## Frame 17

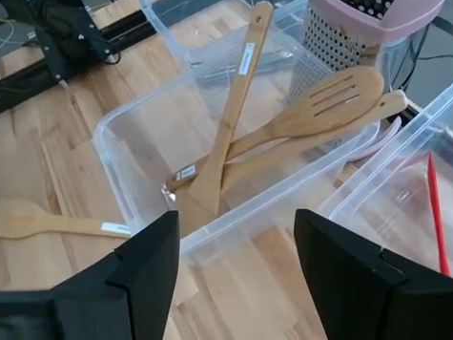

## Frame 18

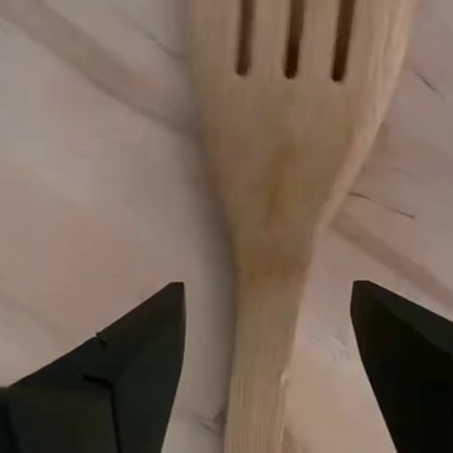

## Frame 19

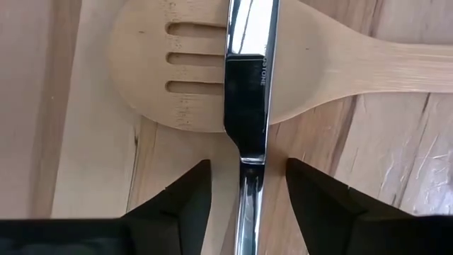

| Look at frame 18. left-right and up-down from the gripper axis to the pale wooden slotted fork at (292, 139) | Right by 5 mm, up by 39 mm |
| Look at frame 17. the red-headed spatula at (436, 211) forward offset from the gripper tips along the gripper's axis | 225 mm |
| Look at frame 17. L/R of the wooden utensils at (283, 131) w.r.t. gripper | Right |
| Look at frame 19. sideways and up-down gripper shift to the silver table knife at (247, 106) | Left by 5 mm, up by 34 mm |
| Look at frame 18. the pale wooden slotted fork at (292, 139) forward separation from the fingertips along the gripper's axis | 20 mm |
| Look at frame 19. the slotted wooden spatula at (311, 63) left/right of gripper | Right |
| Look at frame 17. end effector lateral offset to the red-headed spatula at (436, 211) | Right by 252 mm |
